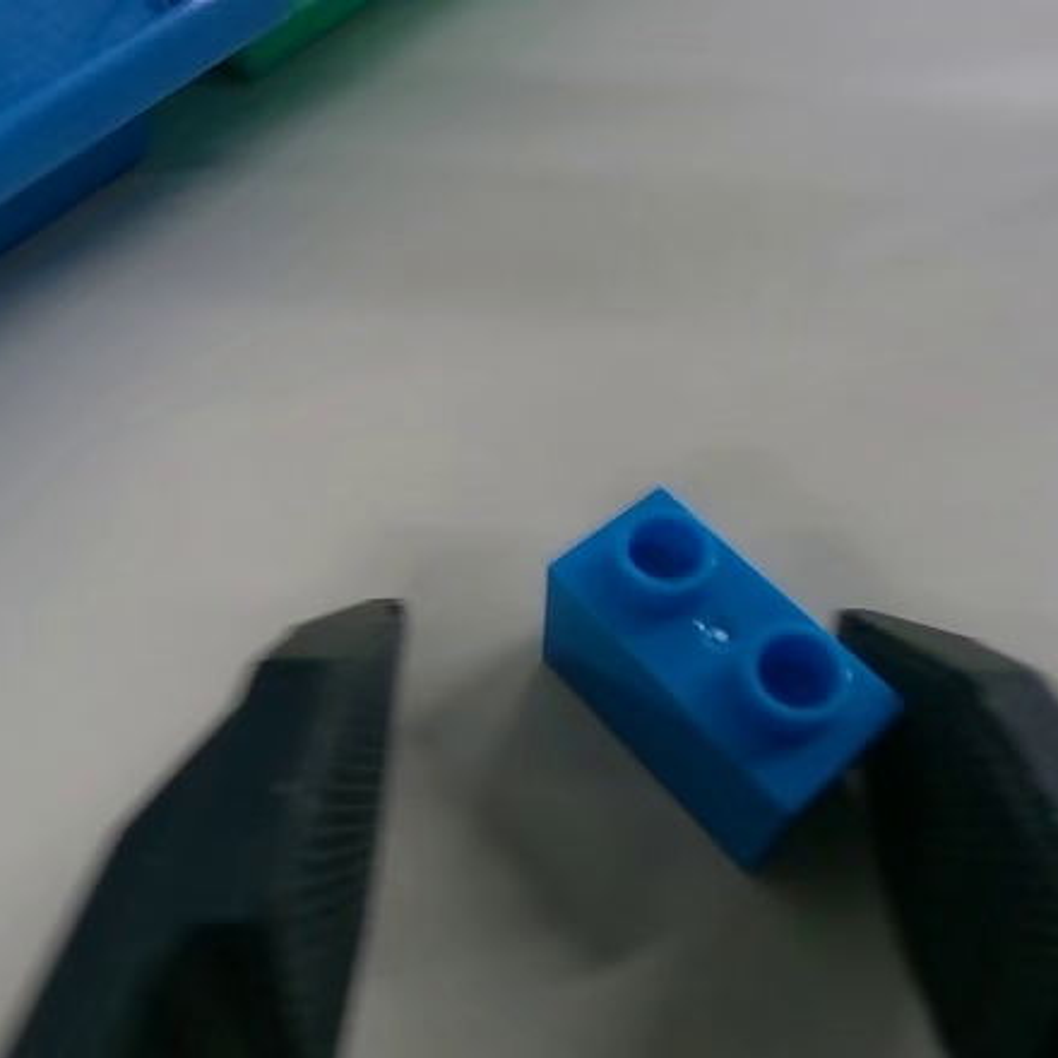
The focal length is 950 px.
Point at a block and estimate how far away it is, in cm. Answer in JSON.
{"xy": [720, 669], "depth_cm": 8.5}
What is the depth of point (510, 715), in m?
0.103
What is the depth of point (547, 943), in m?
0.090
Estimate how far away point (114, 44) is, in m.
0.120
